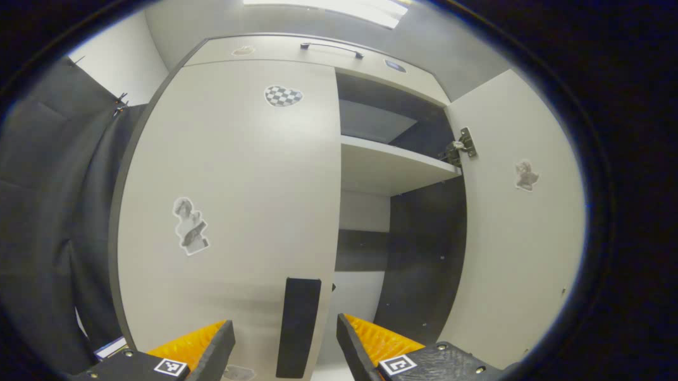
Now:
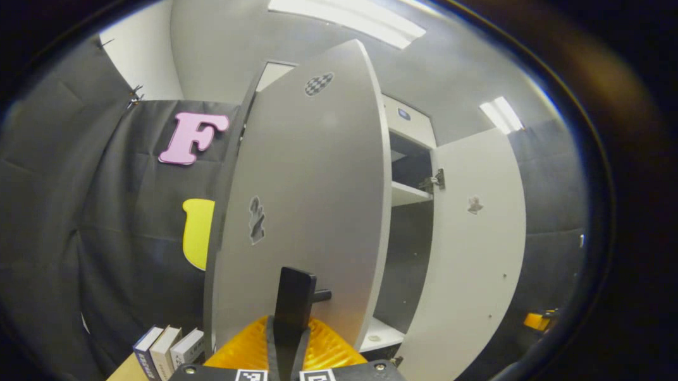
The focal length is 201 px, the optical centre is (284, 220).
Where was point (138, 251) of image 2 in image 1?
hidden
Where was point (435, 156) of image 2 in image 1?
[452, 114]
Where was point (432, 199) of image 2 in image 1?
[461, 174]
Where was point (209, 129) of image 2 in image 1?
hidden
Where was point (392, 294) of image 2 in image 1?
[409, 312]
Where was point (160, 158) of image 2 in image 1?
hidden
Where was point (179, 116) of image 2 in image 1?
hidden
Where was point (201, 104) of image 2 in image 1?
hidden
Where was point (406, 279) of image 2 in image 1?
[428, 294]
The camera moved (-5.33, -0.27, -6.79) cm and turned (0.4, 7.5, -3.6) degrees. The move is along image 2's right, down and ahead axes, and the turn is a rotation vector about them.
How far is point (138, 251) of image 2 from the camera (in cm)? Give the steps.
In image 1: hidden, so can't triangulate
Depth by eye ≈ 30.1 cm
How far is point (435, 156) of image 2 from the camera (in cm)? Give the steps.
In image 1: (452, 114)
Lens distortion: too large to triangulate
Depth by eye ≈ 18.4 cm
